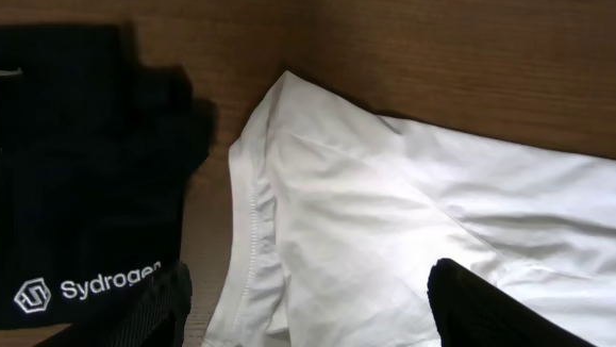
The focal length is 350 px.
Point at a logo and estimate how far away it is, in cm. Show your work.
Pixel: (33, 297)
Edge pixels: (14, 300), (49, 292)
Size in the image = √((49 − 14)² + (300 − 292)²) = 36 px
Real size ≈ 2.3 cm
Distance from the camera = focal length × real size ÷ size in the image = 350 × 2.3 ÷ 36 = 22.4 cm
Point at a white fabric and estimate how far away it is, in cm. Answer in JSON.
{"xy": [373, 194], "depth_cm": 29.4}
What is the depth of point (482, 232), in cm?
30.2
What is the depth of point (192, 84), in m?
0.291
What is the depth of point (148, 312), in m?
0.075
